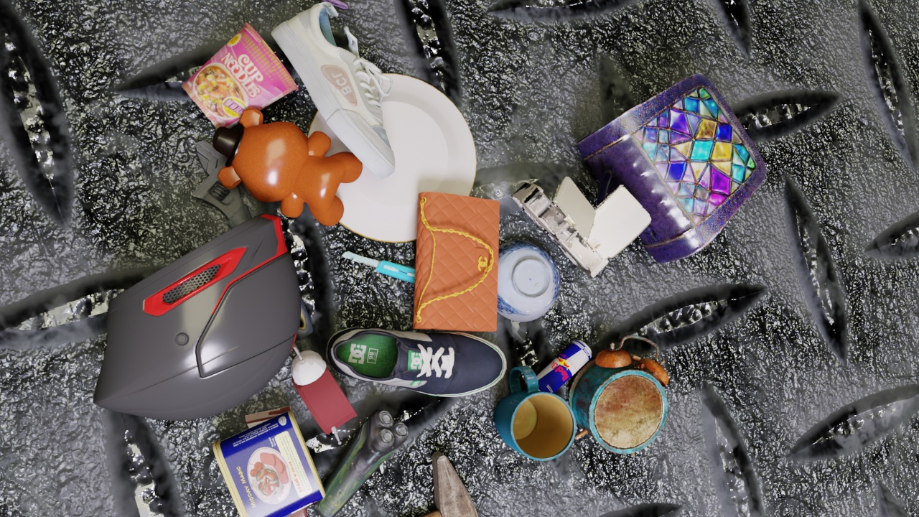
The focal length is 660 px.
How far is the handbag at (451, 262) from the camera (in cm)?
84.6
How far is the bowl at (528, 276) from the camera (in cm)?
89.0
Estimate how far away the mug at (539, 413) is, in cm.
84.4
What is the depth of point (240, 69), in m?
0.752
